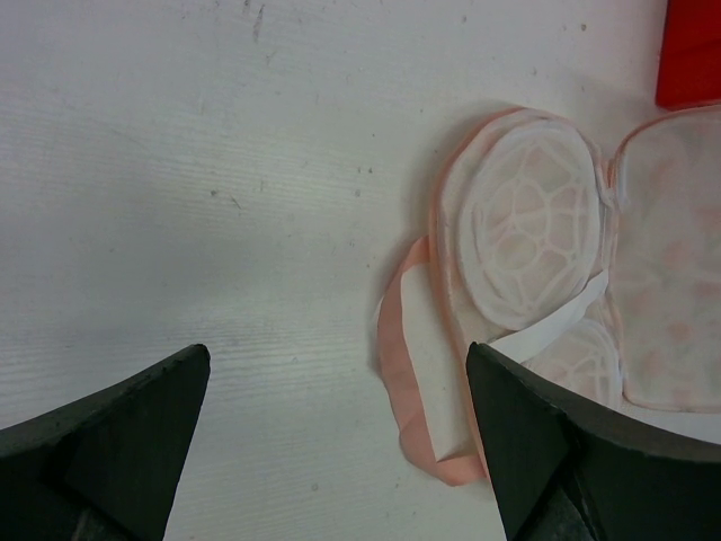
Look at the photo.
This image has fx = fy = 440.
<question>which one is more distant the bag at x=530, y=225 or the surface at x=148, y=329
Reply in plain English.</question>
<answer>Comparing the surface at x=148, y=329 and the bag at x=530, y=225, the more distant object is the bag at x=530, y=225.</answer>
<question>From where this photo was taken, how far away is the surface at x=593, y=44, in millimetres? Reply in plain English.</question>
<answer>The depth of the surface at x=593, y=44 is 356 mm.</answer>
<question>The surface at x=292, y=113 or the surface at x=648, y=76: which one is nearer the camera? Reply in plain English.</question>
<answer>In this photo, of the surface at x=292, y=113 and the surface at x=648, y=76, the one closer to the camera is the surface at x=292, y=113.</answer>
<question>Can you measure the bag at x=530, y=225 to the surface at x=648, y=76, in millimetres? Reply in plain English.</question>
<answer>A string stretched from the bag at x=530, y=225 to the surface at x=648, y=76 would measure 217 mm.</answer>
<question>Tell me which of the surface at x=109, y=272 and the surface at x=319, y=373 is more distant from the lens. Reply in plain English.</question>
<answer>Of the two, the surface at x=109, y=272 and the surface at x=319, y=373, the farther is the surface at x=319, y=373.</answer>
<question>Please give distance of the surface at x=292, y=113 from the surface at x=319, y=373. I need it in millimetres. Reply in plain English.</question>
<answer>In the real scene, the surface at x=292, y=113 and the surface at x=319, y=373 are separated by 151 mm, point to point.</answer>
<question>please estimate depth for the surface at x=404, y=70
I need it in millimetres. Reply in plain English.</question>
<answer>From the lens, the surface at x=404, y=70 is about 271 mm away.</answer>
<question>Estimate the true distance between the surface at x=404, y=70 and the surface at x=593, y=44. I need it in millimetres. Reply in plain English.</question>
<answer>As the crow flies, the surface at x=404, y=70 to the surface at x=593, y=44 is 193 mm.</answer>
